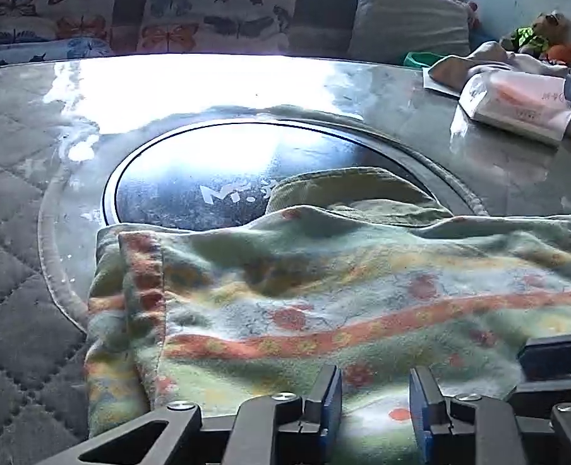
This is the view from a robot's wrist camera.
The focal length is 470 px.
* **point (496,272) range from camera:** 9 in
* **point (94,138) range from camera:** 14 in
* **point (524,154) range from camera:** 18 in
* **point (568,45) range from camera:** 68 in
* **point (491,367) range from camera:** 7 in
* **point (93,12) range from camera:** 60 in
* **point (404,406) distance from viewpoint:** 6 in
